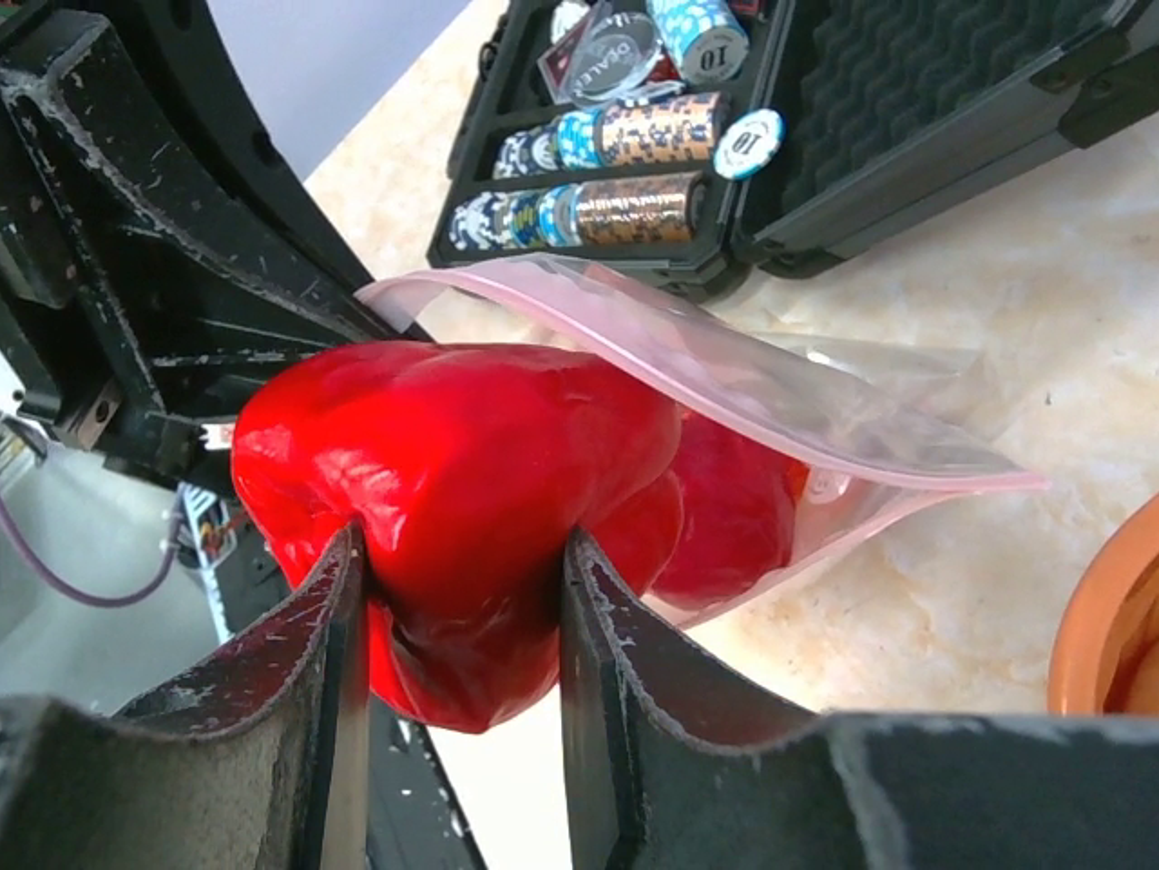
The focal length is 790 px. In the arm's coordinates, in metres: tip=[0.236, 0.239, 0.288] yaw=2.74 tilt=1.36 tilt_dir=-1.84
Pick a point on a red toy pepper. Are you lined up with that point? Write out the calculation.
Red toy pepper: pixel (477, 444)
Where the gripper would land if lowered vertically: (475, 548)
Gap right in the picture ≈ 0.014 m
Gap up in the picture ≈ 0.009 m
Picture right, in the arm's axes = (cos(yaw), sin(yaw)) = (cos(2.74), sin(2.74)) = (-0.920, 0.391)
Picture up, in the arm's axes = (-sin(yaw), cos(yaw)) = (-0.391, -0.920)
Move = gap right × picture right + gap up × picture up = 0.014 × (-0.920, 0.391) + 0.009 × (-0.391, -0.920) = (-0.016, -0.003) m
Target = tip + move = (0.236, 0.239) + (-0.016, -0.003) = (0.220, 0.236) m
Length of the move = √((-0.016)² + (-0.003)²) = 0.016 m
Lined up (within 0.02 m)? 0.016 < 0.02, so yes
